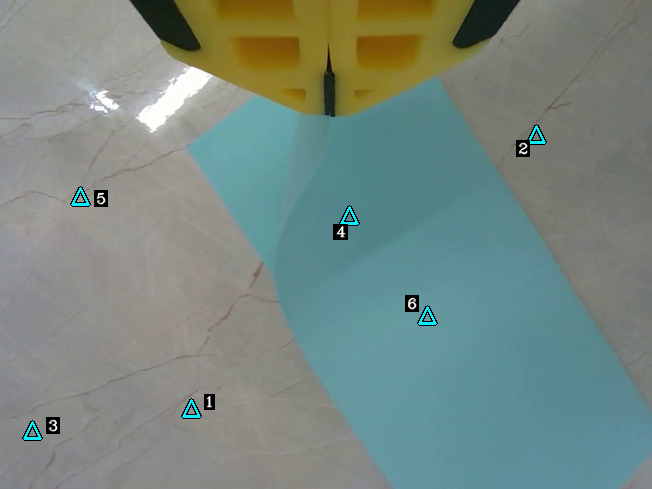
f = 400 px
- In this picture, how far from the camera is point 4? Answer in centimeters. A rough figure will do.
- 16 centimetres
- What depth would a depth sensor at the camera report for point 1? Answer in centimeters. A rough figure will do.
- 18 centimetres
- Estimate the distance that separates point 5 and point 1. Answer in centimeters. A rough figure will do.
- 10 centimetres
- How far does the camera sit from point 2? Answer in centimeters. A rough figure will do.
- 14 centimetres
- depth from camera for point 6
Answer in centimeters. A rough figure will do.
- 16 centimetres
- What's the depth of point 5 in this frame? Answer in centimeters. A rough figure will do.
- 17 centimetres
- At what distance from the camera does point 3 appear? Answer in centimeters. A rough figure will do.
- 19 centimetres
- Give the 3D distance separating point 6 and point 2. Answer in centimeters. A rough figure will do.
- 8 centimetres
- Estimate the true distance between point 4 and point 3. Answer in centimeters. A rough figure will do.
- 18 centimetres
